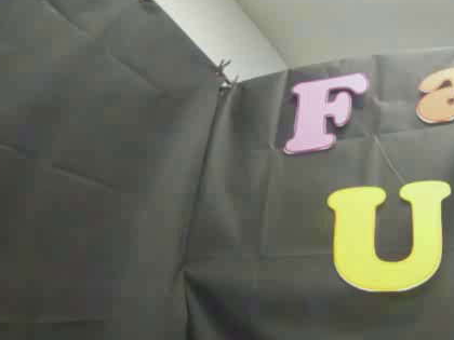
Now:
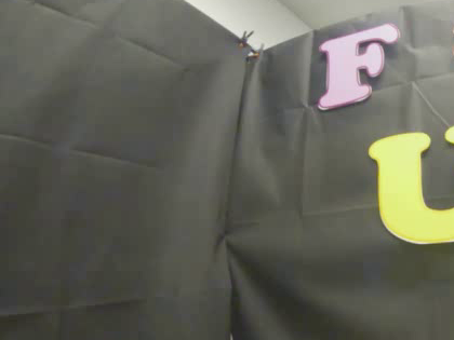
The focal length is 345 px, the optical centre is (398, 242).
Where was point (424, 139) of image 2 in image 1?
[380, 194]
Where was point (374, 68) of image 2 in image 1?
[341, 117]
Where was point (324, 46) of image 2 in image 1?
[296, 89]
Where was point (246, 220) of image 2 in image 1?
[205, 254]
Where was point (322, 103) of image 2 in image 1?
[288, 147]
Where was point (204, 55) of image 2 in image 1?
[182, 81]
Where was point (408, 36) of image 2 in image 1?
[376, 87]
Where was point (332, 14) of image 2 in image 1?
[309, 53]
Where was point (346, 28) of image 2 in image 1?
[319, 72]
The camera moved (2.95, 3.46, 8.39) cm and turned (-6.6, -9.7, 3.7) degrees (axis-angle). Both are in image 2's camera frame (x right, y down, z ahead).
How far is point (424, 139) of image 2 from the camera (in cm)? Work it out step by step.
Match in image 1: (380, 194)
Lens distortion: too large to triangulate
Estimated depth ≈ 89.5 cm
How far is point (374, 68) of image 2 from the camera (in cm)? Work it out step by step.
Match in image 1: (341, 117)
Lens distortion: too large to triangulate
Estimated depth ≈ 99.9 cm
